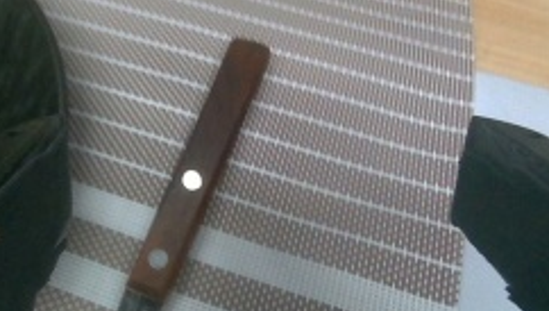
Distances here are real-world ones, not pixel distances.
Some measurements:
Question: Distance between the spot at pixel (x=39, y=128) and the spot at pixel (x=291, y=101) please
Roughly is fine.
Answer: About 0.12 metres apart.

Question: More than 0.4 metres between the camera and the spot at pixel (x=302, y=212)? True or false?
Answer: false

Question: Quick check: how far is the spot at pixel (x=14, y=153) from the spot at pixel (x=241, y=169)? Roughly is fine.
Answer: Straight line: 0.10 metres.

